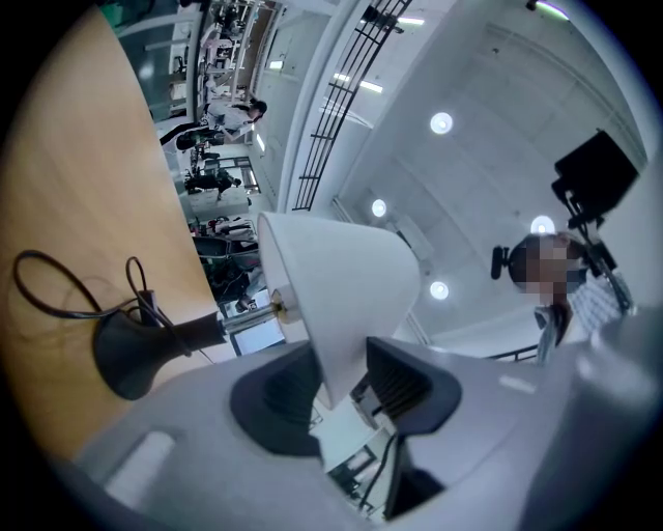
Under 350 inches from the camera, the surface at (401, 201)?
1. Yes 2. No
1
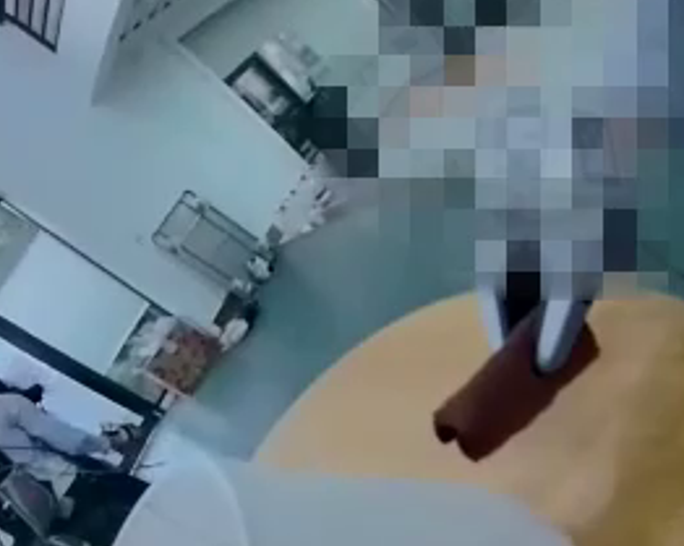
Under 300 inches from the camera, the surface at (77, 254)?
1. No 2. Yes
2
